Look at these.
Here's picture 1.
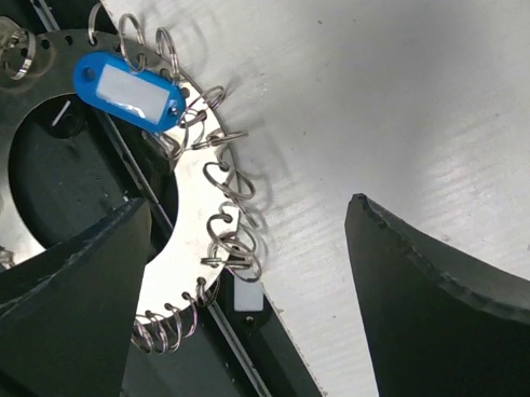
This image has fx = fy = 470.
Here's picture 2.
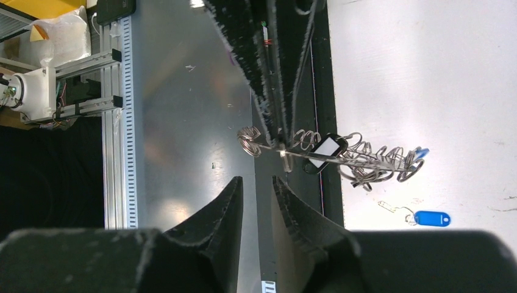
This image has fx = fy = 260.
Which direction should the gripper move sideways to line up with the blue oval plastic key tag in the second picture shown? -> Right.
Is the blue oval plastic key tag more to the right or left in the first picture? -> Left.
